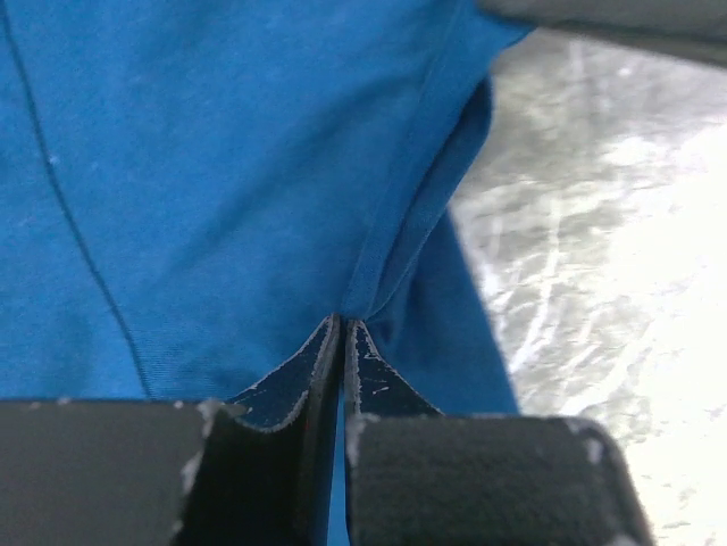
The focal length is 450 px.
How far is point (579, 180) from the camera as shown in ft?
0.560

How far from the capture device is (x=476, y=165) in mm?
166

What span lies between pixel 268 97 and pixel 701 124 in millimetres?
165

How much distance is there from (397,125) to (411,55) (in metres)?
0.024

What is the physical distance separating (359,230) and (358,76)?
0.051 metres

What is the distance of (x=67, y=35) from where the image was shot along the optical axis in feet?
0.451

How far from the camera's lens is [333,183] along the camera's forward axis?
0.155 metres

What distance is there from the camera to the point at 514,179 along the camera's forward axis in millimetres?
168

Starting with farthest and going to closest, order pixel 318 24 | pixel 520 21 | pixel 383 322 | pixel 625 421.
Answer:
pixel 625 421 > pixel 383 322 > pixel 318 24 > pixel 520 21

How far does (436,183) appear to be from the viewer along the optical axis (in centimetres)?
16.1

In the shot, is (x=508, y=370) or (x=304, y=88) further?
(x=508, y=370)

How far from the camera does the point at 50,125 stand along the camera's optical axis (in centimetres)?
14.1

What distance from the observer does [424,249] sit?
6.52 inches

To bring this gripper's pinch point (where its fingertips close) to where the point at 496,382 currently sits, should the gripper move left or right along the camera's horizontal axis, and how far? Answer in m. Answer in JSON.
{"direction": "right", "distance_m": 0.060}

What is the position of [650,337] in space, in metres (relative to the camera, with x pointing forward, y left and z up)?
(0.185, -0.121, -0.026)

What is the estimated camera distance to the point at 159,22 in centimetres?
13.8

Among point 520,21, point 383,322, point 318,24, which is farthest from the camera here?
point 383,322

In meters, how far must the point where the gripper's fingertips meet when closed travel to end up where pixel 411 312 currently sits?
0.032

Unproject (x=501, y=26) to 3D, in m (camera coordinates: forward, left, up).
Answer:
(0.141, -0.045, 0.080)

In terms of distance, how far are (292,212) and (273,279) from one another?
2.4 centimetres

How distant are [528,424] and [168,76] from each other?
0.152 meters

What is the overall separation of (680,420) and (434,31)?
192 millimetres

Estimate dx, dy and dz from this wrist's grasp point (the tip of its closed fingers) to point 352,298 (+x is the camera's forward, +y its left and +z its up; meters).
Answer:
(0.005, -0.003, 0.010)

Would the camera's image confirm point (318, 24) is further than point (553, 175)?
No

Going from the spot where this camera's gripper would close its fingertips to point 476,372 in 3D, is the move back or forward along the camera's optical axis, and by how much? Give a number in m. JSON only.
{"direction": "forward", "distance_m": 0.025}

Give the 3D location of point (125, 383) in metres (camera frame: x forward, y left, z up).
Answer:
(0.156, 0.083, -0.038)

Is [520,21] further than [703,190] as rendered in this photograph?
No
